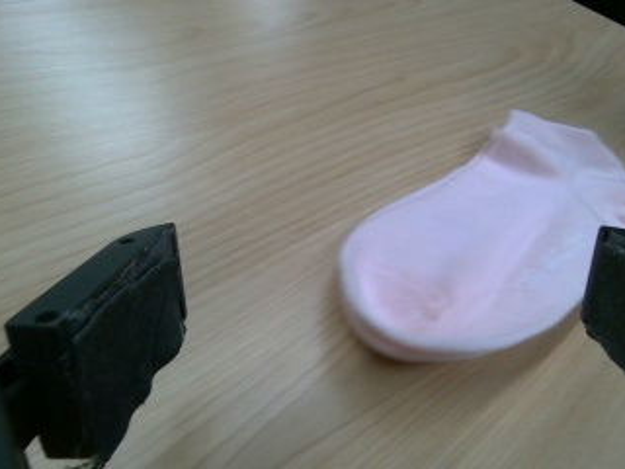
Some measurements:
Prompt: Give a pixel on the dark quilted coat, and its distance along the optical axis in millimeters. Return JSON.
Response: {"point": null, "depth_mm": null}

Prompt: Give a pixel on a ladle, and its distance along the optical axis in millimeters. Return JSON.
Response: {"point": null, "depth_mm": null}

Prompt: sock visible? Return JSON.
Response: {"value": true}

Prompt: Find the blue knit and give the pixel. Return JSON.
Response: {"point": null}

